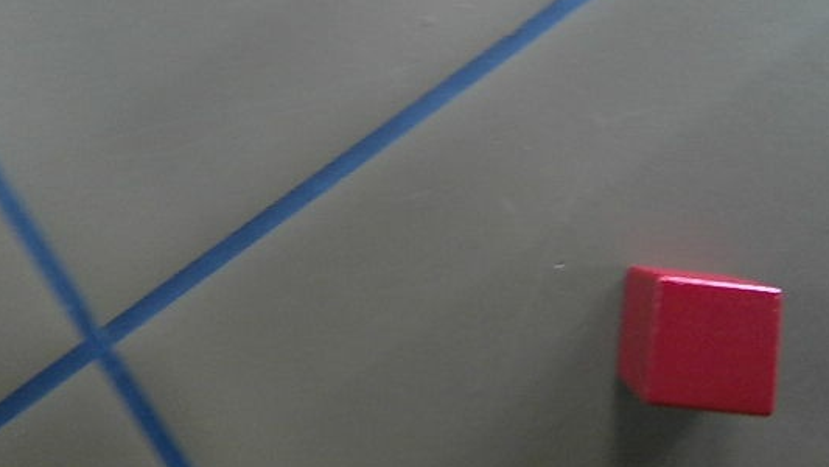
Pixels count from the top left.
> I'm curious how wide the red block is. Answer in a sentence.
I'd estimate 64 mm.
